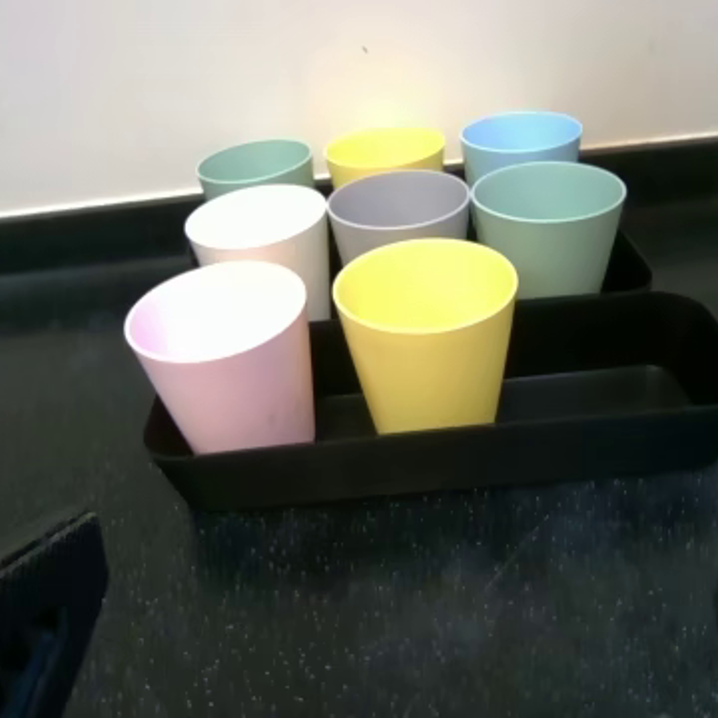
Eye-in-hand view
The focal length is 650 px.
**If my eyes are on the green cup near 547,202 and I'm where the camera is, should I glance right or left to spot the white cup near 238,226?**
left

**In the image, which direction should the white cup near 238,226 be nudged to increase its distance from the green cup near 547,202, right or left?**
left

